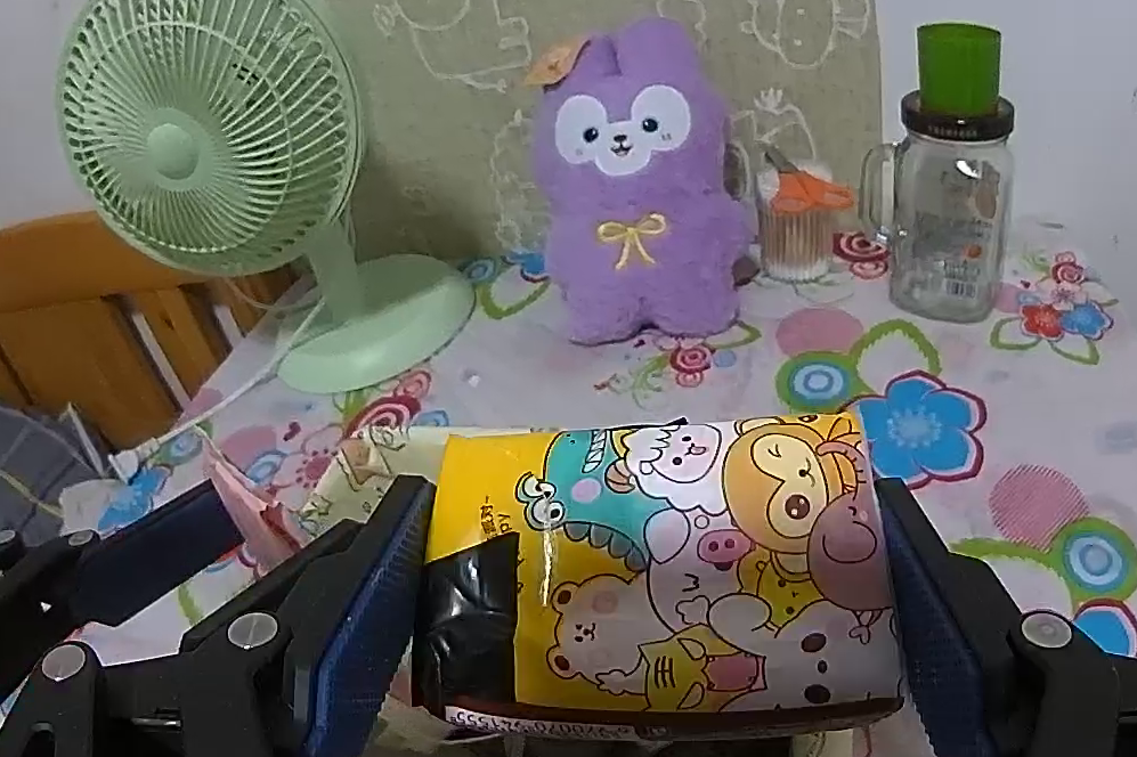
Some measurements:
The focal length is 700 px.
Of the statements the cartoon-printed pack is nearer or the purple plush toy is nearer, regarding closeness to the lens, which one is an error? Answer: the purple plush toy is nearer
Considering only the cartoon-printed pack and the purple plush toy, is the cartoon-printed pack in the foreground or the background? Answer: the foreground
